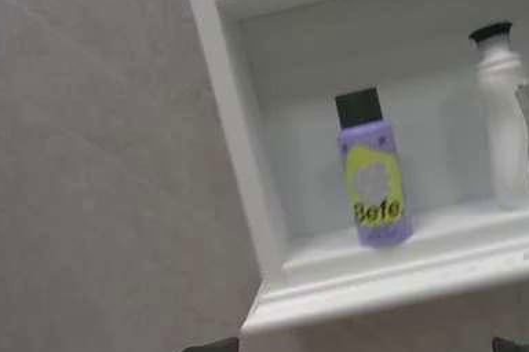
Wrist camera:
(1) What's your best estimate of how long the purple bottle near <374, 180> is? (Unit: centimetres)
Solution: It measures roughly 12.0 cm.
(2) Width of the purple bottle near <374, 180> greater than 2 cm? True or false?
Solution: true
